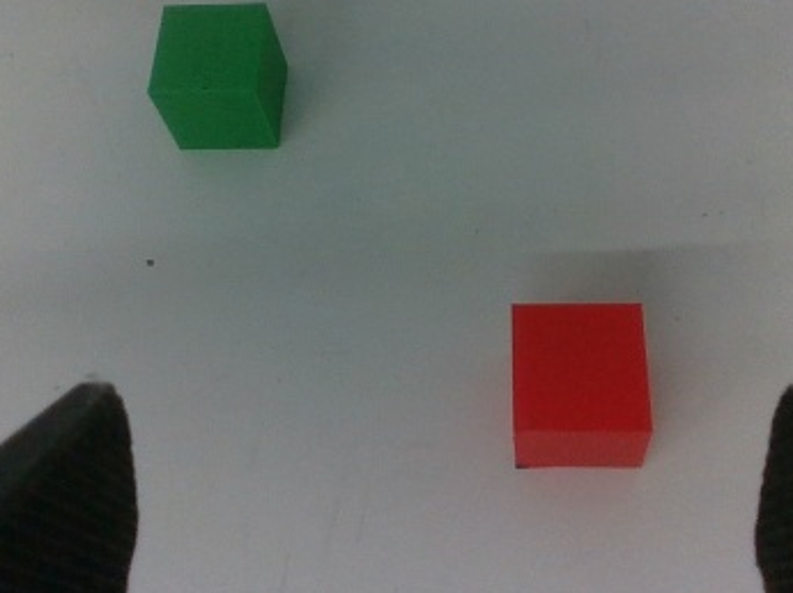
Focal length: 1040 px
I'd like to know the width of the red cube located at (582, 382). Report lengths in cm. Number only.
4.8
Width of the green cube located at (217, 76) please. Report lengths in cm. Number only.
6.4
Looking at this photo, what's the depth of the green cube located at (217, 76), in cm? Number only.
45.8
